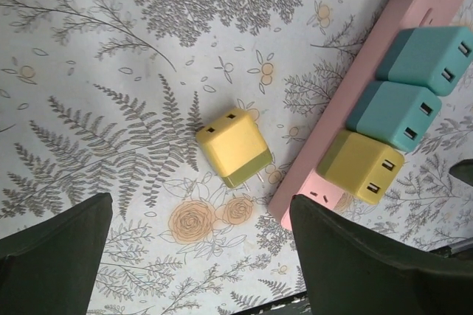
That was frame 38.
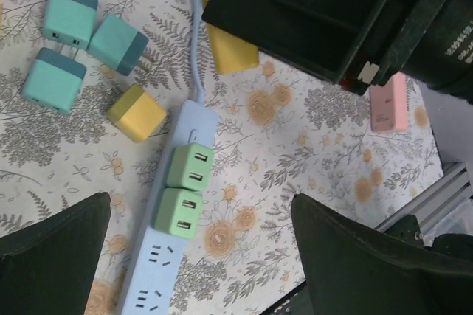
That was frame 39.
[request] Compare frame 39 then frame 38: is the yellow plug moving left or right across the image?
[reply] right
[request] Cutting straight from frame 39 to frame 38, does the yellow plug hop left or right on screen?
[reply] right
